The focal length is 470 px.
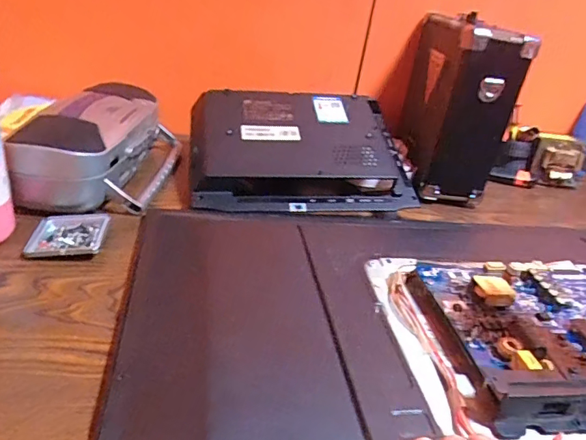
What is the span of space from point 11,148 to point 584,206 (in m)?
0.841

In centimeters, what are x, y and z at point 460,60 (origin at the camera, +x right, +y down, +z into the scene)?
(21.7, -20.7, 61.0)

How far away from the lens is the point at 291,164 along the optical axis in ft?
1.993

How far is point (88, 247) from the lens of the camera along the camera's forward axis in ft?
1.543

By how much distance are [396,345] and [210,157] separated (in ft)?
1.153

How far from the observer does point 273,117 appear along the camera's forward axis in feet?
2.144

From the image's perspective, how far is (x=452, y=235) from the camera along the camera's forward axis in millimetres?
552

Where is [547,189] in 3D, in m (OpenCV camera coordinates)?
(0.440, -0.052, 0.810)

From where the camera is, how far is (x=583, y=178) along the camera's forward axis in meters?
0.824

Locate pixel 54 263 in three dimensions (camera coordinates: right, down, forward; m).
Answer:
(-0.232, 0.043, 0.457)

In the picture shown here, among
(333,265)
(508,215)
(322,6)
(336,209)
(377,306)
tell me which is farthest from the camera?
(322,6)

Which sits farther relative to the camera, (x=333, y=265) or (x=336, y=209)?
(x=336, y=209)

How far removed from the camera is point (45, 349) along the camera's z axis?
37.0 cm

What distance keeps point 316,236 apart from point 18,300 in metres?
0.285

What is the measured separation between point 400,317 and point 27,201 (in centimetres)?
41.1

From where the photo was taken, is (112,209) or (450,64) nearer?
(112,209)

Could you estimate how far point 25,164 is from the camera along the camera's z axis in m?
0.487

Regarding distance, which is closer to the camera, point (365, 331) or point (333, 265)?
point (365, 331)

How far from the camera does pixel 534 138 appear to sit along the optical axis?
0.795 meters

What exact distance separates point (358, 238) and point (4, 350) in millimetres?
344

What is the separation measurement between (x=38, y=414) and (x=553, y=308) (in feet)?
1.397

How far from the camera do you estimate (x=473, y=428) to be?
12.59 inches

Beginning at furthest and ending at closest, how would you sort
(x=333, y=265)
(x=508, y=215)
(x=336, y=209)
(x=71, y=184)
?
(x=508, y=215), (x=336, y=209), (x=71, y=184), (x=333, y=265)
